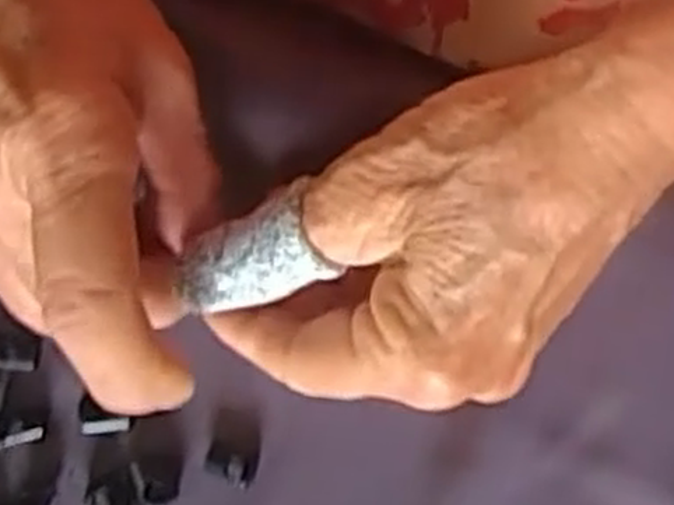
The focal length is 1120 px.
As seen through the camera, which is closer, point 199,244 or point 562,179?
point 562,179

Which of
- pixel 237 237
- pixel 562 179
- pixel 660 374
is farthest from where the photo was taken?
pixel 660 374

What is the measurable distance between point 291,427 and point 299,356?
0.147 ft

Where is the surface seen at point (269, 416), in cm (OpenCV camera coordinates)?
(-1.9, 4.5, 31.7)

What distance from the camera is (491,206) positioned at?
243 mm

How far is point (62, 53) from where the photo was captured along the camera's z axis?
0.805 ft

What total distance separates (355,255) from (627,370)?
94 mm

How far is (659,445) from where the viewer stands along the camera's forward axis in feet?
1.004

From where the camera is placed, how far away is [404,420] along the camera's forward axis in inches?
12.28

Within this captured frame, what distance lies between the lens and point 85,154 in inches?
9.51

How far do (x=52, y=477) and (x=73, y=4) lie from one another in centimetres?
13.6

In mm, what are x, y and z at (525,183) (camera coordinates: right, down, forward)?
(41, -15, 241)

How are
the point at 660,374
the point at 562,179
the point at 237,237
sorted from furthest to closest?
the point at 660,374, the point at 237,237, the point at 562,179

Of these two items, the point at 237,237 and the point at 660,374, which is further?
the point at 660,374

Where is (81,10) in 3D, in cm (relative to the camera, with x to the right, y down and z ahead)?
(-5.8, -5.5, 25.6)

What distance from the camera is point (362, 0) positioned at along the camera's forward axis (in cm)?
33.8

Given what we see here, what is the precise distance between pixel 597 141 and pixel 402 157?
0.145ft

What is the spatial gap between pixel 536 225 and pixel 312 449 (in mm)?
107

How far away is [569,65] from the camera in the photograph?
24.0 cm

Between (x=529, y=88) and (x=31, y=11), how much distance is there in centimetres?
11.2

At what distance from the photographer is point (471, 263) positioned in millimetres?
247

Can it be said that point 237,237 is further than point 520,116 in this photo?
Yes

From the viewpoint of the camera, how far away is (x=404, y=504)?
0.308 m
